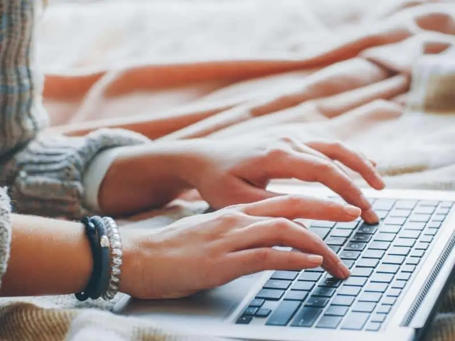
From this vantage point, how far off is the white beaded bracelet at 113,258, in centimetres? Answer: approx. 95.0 cm
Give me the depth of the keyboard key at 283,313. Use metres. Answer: approx. 0.880 m
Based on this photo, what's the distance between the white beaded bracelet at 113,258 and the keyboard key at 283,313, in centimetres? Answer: approx. 14.6 cm
